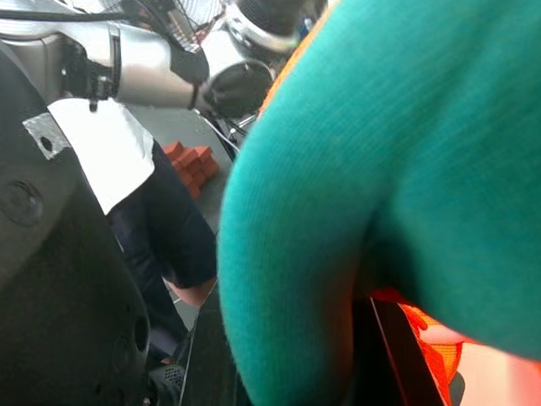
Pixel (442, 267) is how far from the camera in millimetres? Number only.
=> 53
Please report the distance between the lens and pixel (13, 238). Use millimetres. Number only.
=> 174
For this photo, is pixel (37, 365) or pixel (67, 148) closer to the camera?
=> pixel (37, 365)
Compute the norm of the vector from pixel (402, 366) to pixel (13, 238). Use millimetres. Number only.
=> 187
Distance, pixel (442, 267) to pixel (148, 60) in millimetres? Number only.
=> 311
